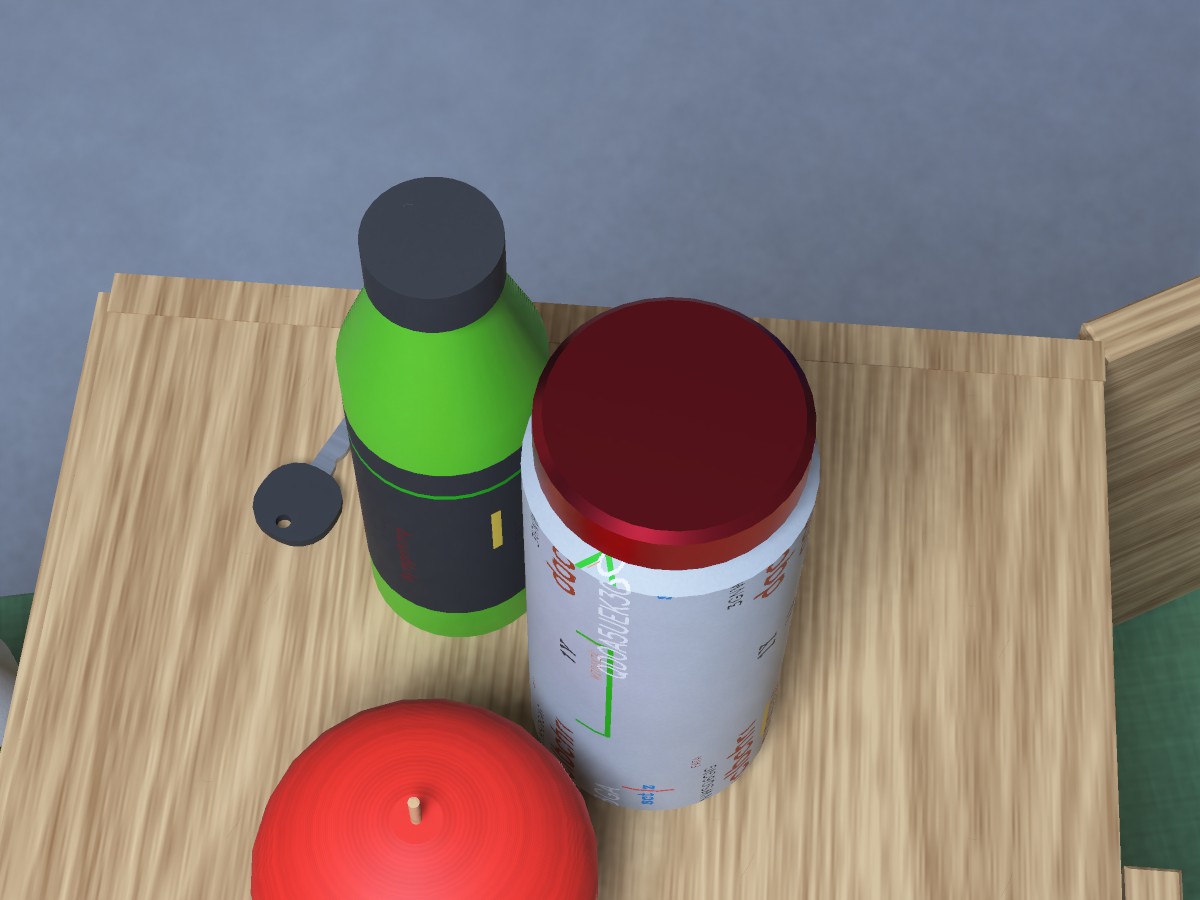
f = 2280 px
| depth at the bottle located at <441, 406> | 0.49 m |
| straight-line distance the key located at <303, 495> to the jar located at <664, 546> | 0.19 m |
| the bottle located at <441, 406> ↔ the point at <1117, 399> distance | 0.25 m |
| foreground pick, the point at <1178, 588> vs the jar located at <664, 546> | the jar located at <664, 546> |
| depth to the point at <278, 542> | 0.60 m |
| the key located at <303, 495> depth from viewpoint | 0.60 m |
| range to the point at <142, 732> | 0.57 m |
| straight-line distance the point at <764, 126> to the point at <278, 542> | 1.31 m |
